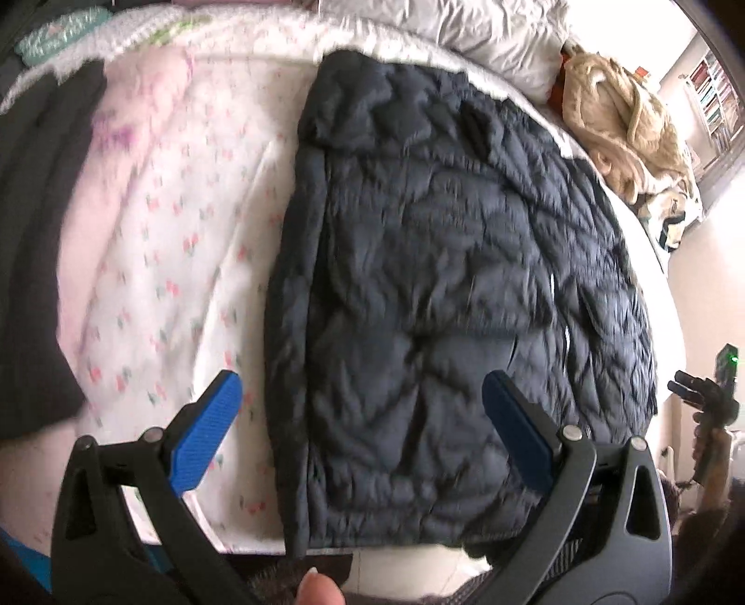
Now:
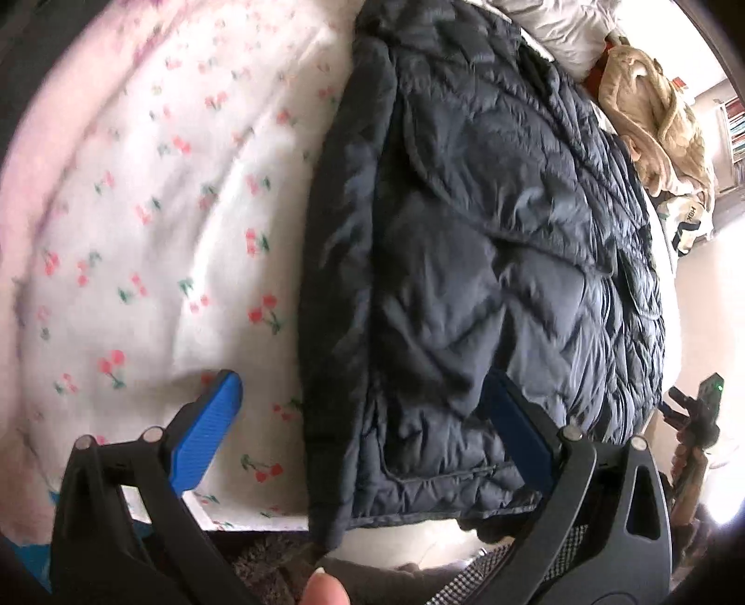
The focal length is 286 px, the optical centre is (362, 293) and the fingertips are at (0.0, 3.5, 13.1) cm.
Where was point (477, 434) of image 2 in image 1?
[405, 479]
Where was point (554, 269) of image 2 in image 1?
[473, 345]
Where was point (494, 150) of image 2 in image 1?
[411, 252]
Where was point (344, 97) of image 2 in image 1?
[284, 227]
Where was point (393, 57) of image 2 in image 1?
[328, 168]
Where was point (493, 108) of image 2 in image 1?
[425, 192]
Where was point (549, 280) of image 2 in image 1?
[466, 356]
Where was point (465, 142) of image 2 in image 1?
[384, 251]
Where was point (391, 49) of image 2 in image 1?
[327, 158]
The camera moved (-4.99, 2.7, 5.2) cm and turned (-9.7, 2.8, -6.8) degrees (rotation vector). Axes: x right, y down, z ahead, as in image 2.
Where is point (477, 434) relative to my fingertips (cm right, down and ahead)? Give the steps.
Same point in image 1: (405, 479)
Lens distortion: too large to triangulate
Estimated depth ≈ 11.4 cm
Right of the camera ≈ 5.4 cm
Down from the camera ≈ 6.6 cm
From the fingertips = (right, down, depth) − fingertips = (5.4, 6.6, 11.4) − (0.0, 3.5, 13.1) = (5.4, 3.1, -1.7) cm
Between the fingers? no
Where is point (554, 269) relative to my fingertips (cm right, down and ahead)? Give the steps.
Same point in image 1: (473, 345)
Lens distortion: too large to triangulate
Estimated depth ≈ 14.2 cm
Right of the camera ≈ 11.5 cm
Down from the camera ≈ -1.4 cm
From the fingertips = (right, down, depth) − fingertips = (11.5, -1.4, 14.2) − (0.0, 3.5, 13.1) = (11.5, -4.9, 1.1) cm
Between the fingers? no
